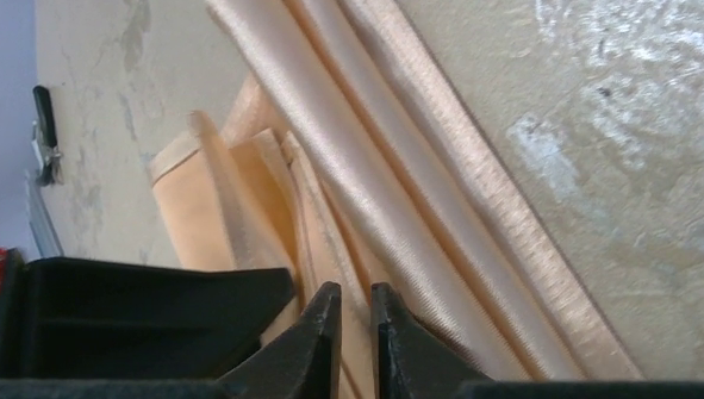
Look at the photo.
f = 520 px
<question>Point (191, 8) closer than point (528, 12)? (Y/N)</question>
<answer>N</answer>
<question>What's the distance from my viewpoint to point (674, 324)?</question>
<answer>3.8 inches</answer>
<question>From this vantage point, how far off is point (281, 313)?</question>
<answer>6.8 inches</answer>
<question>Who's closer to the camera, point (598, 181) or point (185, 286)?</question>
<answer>Point (598, 181)</answer>
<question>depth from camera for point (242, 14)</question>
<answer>5.8 inches</answer>
